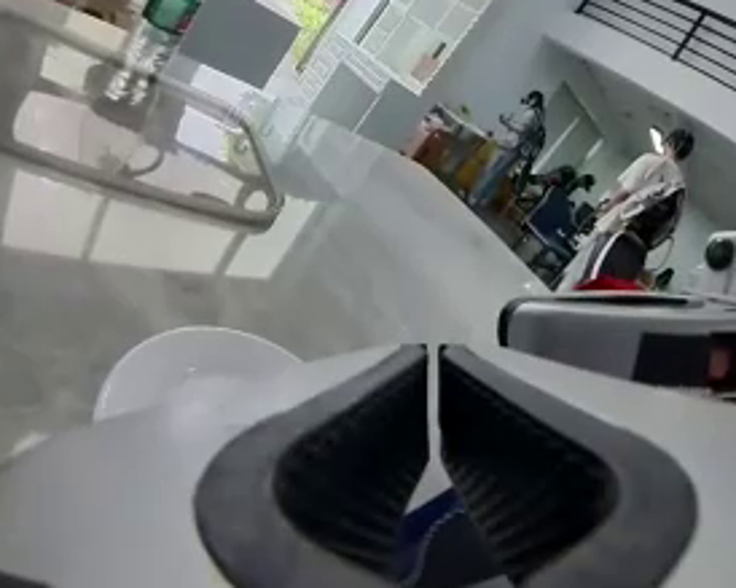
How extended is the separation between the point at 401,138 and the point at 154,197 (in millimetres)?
3034

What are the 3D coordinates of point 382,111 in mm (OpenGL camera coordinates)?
(88, 1335, -2789)

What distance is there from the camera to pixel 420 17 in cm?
280.5

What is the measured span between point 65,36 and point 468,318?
61.9cm

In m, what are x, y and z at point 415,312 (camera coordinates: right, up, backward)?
(0.052, -0.022, -0.466)

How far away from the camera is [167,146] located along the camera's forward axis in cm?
39.0

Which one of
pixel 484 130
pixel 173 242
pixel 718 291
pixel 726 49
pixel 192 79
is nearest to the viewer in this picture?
pixel 718 291

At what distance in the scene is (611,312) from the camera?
0.450 feet

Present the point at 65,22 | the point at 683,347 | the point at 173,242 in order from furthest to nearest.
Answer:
the point at 65,22 > the point at 173,242 > the point at 683,347

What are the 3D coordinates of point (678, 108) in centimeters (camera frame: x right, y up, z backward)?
(332.8, 173.9, -323.1)

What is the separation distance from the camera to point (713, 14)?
9.217 feet

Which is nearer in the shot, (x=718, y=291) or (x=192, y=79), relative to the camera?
(x=718, y=291)

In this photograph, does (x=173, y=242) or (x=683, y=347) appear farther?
(x=173, y=242)

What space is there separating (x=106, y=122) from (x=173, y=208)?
0.406ft

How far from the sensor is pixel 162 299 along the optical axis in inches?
10.85

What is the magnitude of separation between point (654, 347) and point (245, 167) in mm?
446

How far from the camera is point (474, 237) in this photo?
0.831m

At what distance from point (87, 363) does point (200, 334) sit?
70 millimetres

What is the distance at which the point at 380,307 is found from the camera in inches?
17.04

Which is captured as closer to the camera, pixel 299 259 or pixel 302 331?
pixel 302 331

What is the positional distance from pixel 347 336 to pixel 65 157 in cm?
27.8

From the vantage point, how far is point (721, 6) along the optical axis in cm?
273.8

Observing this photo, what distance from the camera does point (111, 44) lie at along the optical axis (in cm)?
42.7
